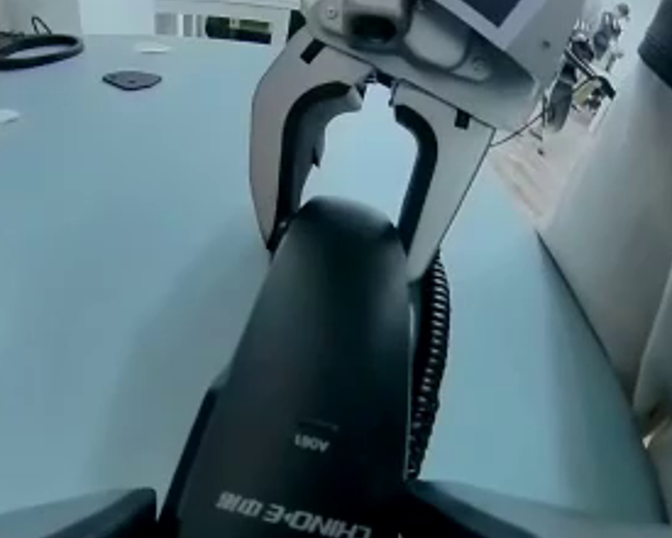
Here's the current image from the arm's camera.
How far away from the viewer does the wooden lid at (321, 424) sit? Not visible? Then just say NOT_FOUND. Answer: NOT_FOUND
